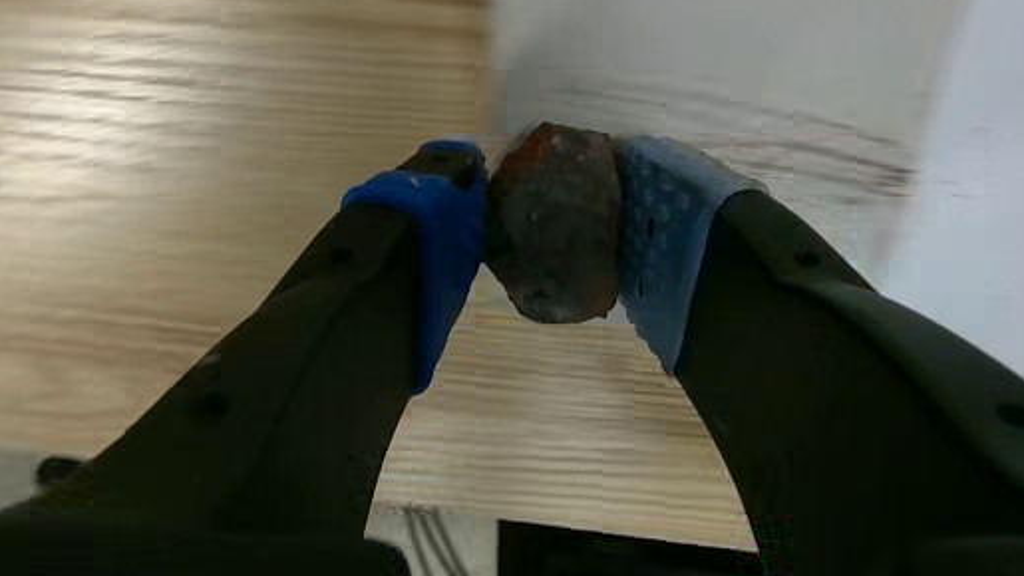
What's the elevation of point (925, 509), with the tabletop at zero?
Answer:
Roughly 0.066 m
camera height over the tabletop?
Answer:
Roughly 0.115 m
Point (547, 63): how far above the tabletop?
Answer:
Roughly 0.000 m
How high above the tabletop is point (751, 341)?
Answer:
Roughly 0.038 m
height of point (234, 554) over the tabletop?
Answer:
Roughly 0.088 m
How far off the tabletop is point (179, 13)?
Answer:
Roughly 0.000 m
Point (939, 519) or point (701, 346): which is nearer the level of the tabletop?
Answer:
Point (701, 346)
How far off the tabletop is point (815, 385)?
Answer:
Roughly 0.049 m
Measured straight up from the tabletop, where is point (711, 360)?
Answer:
Roughly 0.032 m
